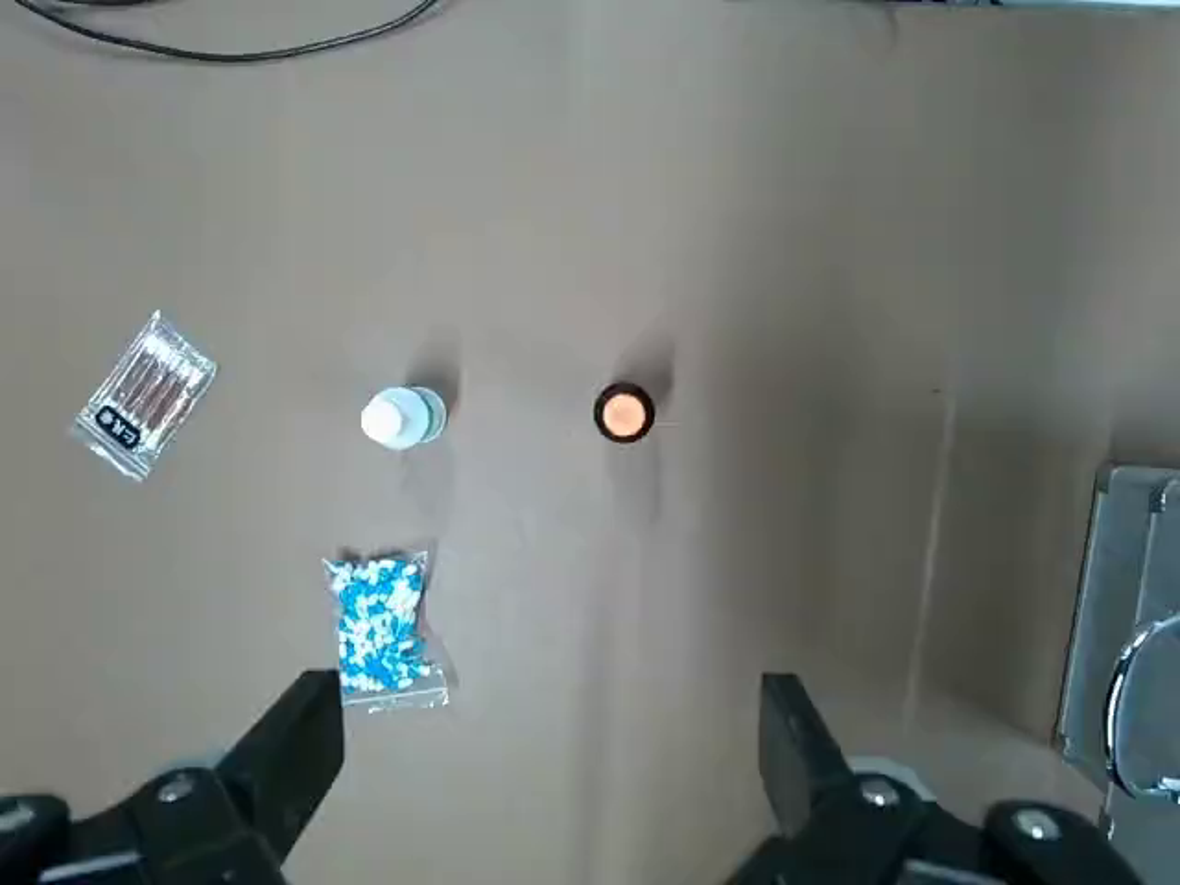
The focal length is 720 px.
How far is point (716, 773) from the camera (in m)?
0.609
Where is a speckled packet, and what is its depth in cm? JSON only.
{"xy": [137, 410], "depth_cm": 60.8}
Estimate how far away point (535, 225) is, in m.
0.579
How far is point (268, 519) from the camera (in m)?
0.611
